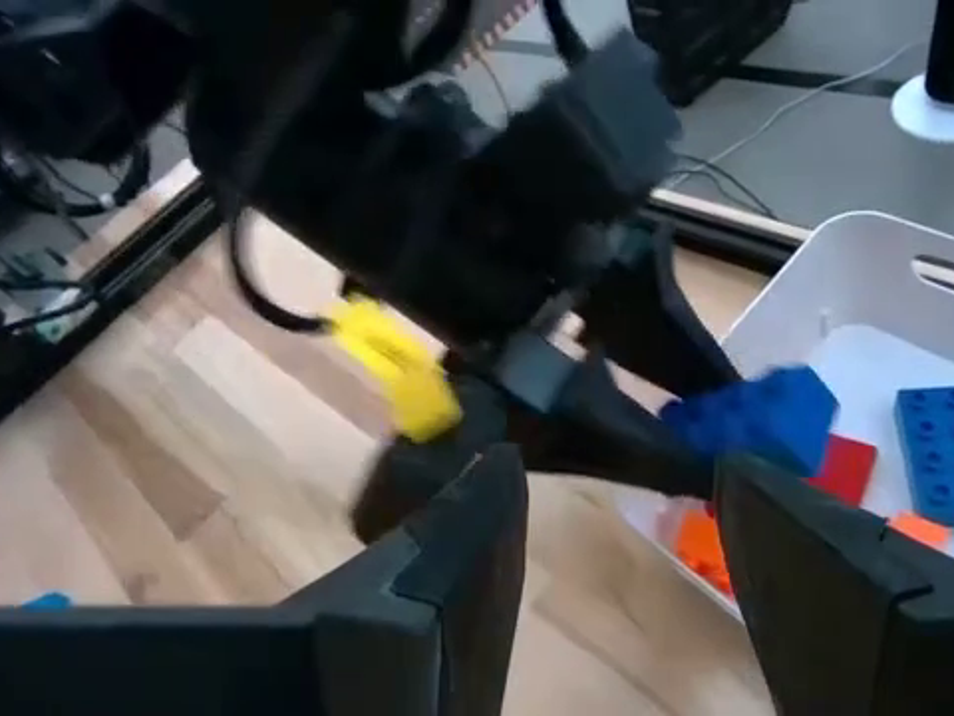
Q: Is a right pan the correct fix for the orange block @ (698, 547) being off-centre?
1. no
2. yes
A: 2.
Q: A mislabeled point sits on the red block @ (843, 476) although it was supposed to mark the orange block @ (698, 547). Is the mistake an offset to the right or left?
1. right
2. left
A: 1.
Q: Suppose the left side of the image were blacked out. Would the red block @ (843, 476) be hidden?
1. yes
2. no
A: 2.
